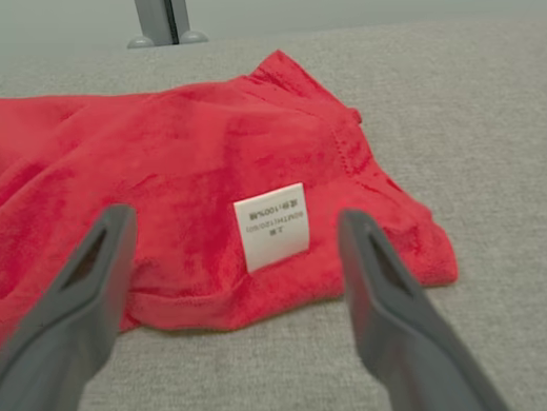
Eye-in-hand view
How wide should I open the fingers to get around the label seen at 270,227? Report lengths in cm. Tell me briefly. Looks like 2.6 cm.
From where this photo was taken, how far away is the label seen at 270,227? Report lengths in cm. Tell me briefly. Somewhere near 18.3 cm.
